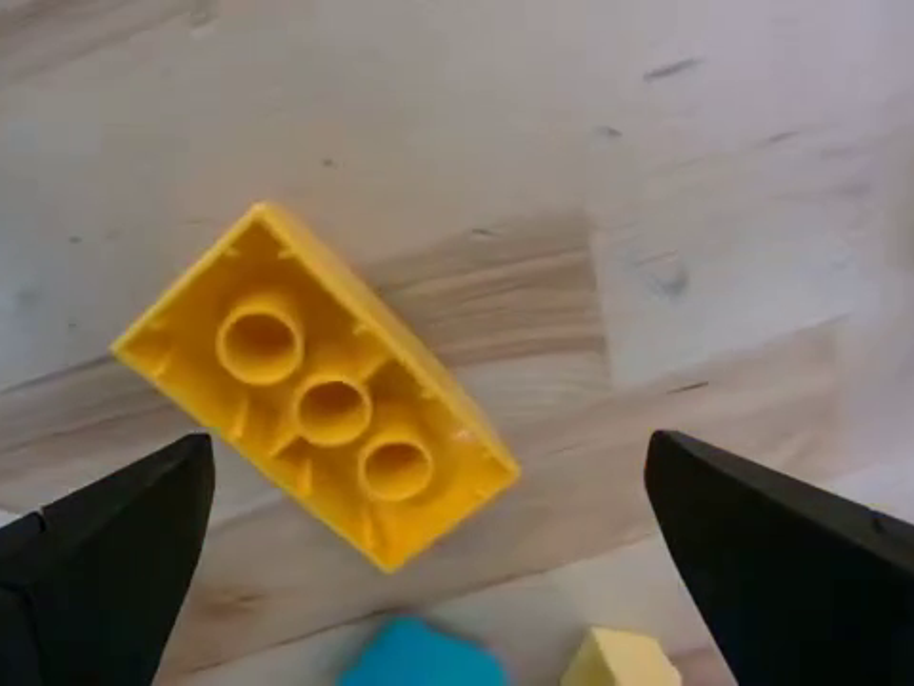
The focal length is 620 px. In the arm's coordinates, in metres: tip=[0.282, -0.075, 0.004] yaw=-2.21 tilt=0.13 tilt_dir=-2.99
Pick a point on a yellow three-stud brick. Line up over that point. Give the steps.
Yellow three-stud brick: pixel (317, 437)
Where the gripper would land: (435, 456)
Offset right in the image ≈ -0.020 m
Offset up in the image ≈ 0.007 m
Image right, in the arm's axes = (cos(yaw), sin(yaw)) = (cos(-2.21), sin(-2.21)) = (-0.597, -0.803)
Image up, in the arm's axes = (-sin(yaw), cos(yaw)) = (0.803, -0.597)
Move = offset right * image right + offset up * image up = -0.020 * (-0.597, -0.803) + 0.007 * (0.803, -0.597) = (0.018, 0.012) m
Goal = tip + move = (0.282, -0.075) + (0.018, 0.012) = (0.300, -0.063) m
Distance to move = sqrt(0.018^2 + 0.012^2) = 0.022 m
Lined up to begin with (within 0.02 m)? 0.022 >= 0.02, so no
